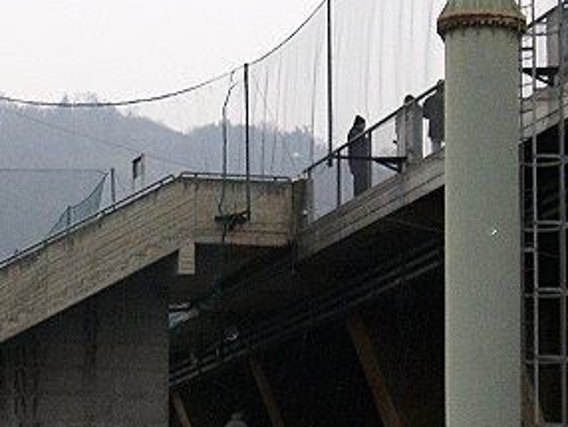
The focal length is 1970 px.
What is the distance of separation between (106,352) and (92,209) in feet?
10.6

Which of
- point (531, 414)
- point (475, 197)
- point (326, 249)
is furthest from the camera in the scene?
point (326, 249)

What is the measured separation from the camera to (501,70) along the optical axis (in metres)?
16.7

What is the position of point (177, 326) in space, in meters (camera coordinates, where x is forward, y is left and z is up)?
(54.72, 2.95, -3.15)

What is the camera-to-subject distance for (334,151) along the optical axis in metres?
39.9

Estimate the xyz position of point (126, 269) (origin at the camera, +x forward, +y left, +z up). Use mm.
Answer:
(41332, 3315, -1167)

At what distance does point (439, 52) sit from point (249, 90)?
37.6 feet

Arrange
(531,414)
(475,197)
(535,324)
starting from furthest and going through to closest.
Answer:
(531,414)
(535,324)
(475,197)

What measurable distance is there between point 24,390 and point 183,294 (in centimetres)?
424

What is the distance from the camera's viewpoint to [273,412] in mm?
52839

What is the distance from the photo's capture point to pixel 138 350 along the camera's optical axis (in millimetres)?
43863

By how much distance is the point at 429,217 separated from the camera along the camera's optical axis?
36.5 m

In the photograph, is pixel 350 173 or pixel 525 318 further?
pixel 350 173

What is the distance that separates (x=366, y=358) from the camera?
43.8m

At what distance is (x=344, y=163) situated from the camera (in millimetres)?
39279

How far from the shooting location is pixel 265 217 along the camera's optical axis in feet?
138

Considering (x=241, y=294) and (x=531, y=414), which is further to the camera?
(x=241, y=294)

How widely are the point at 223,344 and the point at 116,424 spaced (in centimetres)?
1194

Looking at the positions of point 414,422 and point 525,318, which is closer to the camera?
point 525,318

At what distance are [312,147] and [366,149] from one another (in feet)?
13.0

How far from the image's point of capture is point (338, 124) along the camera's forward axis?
3989 centimetres

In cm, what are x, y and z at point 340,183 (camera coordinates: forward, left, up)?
(3980, -114, 60)

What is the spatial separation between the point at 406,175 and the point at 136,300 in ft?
33.6
